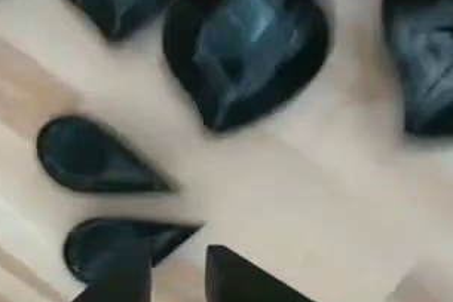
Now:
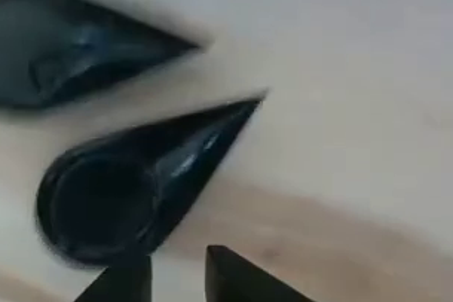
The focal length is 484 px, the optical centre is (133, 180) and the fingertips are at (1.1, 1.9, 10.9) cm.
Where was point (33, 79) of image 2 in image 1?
[79, 173]
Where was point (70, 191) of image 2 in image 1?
[86, 242]
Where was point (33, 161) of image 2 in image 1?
[69, 217]
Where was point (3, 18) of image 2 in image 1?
[72, 135]
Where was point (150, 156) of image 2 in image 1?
[134, 238]
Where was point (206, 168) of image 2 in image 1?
[165, 252]
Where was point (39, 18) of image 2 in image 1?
[91, 143]
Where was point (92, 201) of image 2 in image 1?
[97, 252]
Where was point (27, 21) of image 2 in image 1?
[84, 142]
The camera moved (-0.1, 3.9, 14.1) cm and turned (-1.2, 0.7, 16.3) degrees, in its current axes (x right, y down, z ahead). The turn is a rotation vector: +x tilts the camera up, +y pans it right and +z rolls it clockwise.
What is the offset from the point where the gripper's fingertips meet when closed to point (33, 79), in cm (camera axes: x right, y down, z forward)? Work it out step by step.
In image 1: (79, 173)
Lens distortion: small
With the camera's turn undone = (79, 173) rotated by (1.2, -0.7, -16.3) degrees = (72, 179)
Disparity in y = 179 - 79 = 100 px
Pixels from centre = 179 - 180 = -1 px
Depth = (focal length * move down - pixels from centre * move ahead) / disparity = (484 * 3.9 - (-1) * 14.1) / 100 = (1887.6 - (-14.1)) / 100 = 1901.7 / 100 = 19.0 cm
Right of the camera = (x - centre x) * depth / focal length = (33 - 133) * 19.0 / 484 = -3.9 cm
Down from the camera = (y - centre y) * depth / focal length = (79 - 180) * 19.0 / 484 = -4.0 cm
Offset = (right, down, depth) - fingertips = (-3.9, -4.0, 19.0) - (1.1, 1.9, 10.9) = (-5.0, -5.9, 8.1) cm
Is that point where the fingertips would close? no
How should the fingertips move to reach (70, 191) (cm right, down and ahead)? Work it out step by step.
In image 1: (86, 242)
Lens distortion: small
With the camera's turn undone = (86, 242) rotated by (1.2, -0.7, -16.3) degrees = (98, 243)
Disparity in y = 243 - 191 = 52 px
Pixels from centre = 243 - 180 = 63 px
Depth = (focal length * move down - pixels from centre * move ahead) / disparity = (484 * 3.9 - 63 * 14.1) / 52 = (1887.6 - 888.3) / 52 = 999.3 / 52 = 19.2 cm
Right of the camera = (x - centre x) * depth / focal length = (70 - 133) * 19.2 / 484 = -2.5 cm
Down from the camera = (y - centre y) * depth / focal length = (191 - 180) * 19.2 / 484 = 0.4 cm
Offset = (right, down, depth) - fingertips = (-2.5, 0.4, 19.2) - (1.1, 1.9, 10.9) = (-3.6, -1.5, 8.3) cm
Is that point where the fingertips would close? no
